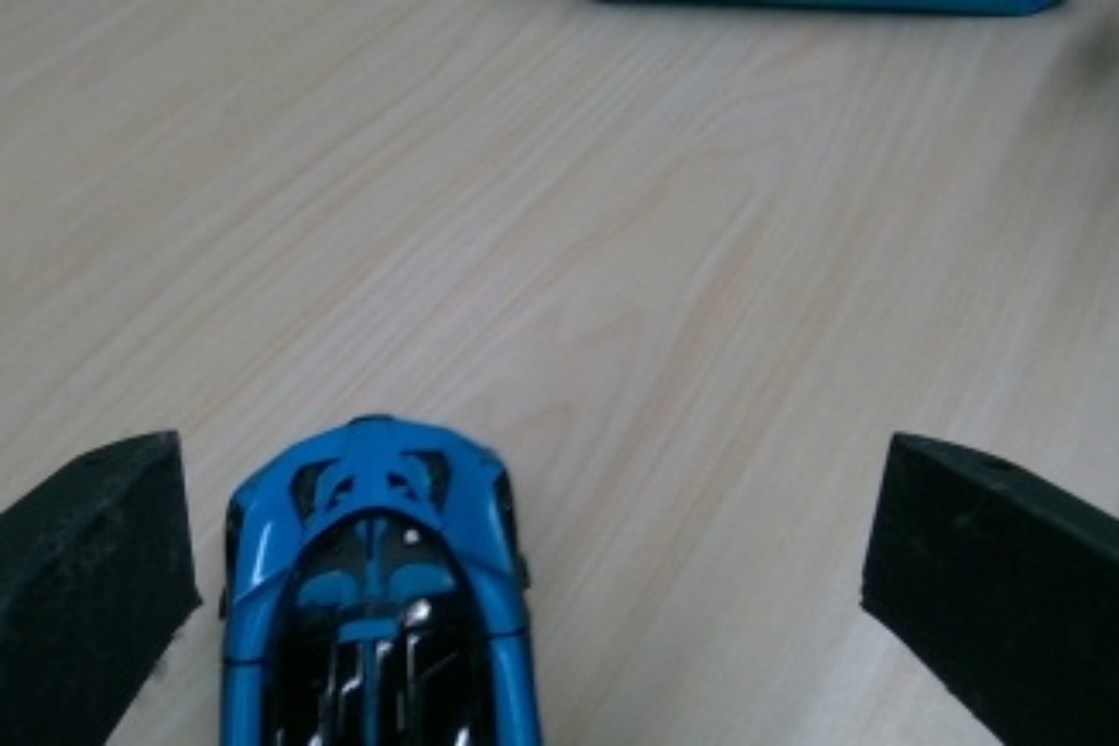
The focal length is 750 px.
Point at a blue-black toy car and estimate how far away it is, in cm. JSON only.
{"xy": [378, 710], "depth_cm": 13.8}
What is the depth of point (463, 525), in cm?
16.2
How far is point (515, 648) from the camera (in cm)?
14.9
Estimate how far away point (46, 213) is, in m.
0.269
